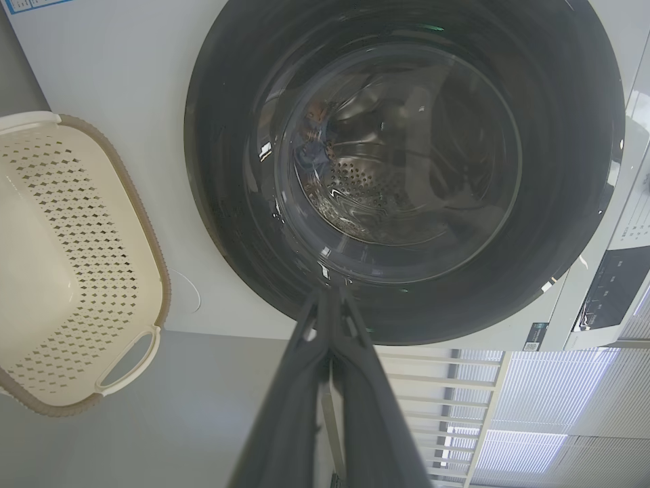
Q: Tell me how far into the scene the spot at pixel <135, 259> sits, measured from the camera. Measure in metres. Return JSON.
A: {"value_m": 0.467}
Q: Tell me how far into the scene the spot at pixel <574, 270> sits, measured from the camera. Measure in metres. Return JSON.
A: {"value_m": 0.407}
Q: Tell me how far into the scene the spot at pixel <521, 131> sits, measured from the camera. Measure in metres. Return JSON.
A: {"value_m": 0.325}
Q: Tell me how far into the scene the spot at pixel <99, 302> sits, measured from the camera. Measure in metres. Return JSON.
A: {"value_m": 0.480}
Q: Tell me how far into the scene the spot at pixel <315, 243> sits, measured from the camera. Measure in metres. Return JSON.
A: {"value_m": 0.455}
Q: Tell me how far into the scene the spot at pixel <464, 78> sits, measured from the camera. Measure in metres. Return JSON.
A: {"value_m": 0.332}
